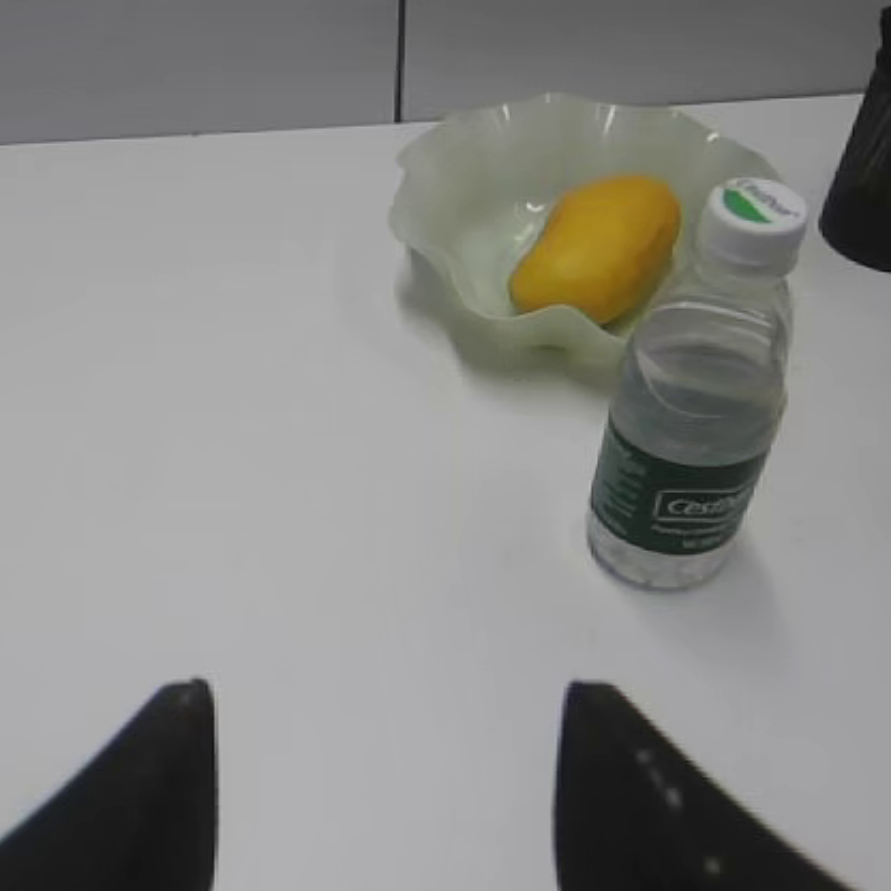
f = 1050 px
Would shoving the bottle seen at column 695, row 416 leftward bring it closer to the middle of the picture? yes
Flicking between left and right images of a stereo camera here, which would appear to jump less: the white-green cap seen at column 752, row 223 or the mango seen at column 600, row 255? the mango
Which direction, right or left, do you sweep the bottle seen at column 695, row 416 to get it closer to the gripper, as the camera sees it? left
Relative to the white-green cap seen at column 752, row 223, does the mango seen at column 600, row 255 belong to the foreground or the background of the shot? the background
